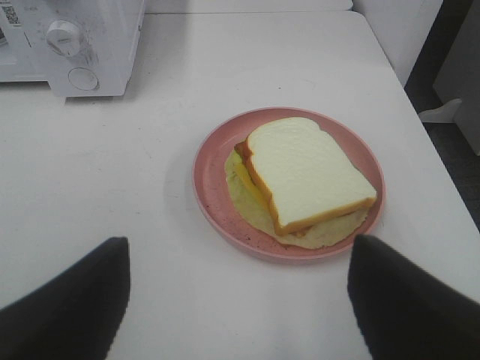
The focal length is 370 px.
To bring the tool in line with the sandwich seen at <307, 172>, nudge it right.
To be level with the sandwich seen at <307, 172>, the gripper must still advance 0.25 m.
